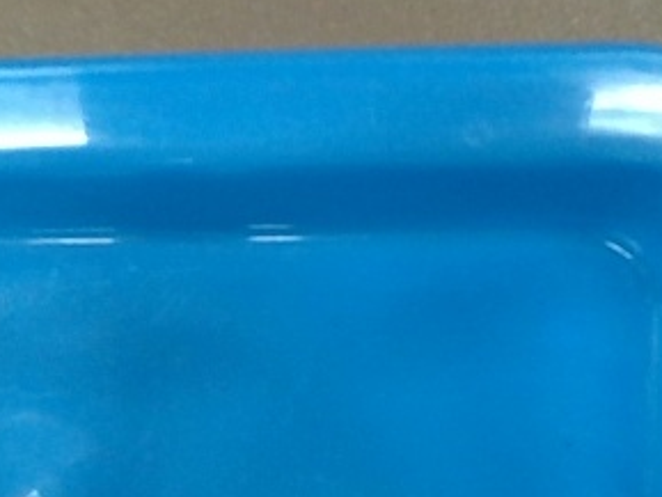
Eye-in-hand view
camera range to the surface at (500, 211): 12.9 cm
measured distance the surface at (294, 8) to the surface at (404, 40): 1.8 cm
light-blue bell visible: NO
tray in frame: YES
